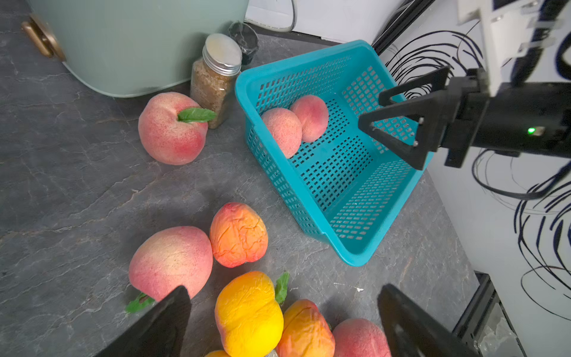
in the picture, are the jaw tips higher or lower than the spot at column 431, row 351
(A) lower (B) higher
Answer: (B) higher
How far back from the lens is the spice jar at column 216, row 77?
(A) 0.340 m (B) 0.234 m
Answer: (B) 0.234 m
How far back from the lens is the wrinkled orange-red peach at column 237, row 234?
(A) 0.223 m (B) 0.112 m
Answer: (A) 0.223 m
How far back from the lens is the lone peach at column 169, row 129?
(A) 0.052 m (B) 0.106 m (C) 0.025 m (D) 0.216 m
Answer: (D) 0.216 m
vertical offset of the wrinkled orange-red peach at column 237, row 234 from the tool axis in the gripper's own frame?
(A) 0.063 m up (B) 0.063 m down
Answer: (B) 0.063 m down
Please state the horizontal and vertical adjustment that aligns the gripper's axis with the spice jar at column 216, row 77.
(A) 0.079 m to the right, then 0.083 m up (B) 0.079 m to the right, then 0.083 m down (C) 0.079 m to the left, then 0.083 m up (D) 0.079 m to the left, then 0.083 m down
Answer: (C) 0.079 m to the left, then 0.083 m up
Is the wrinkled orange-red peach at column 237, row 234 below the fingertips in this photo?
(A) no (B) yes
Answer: (A) no
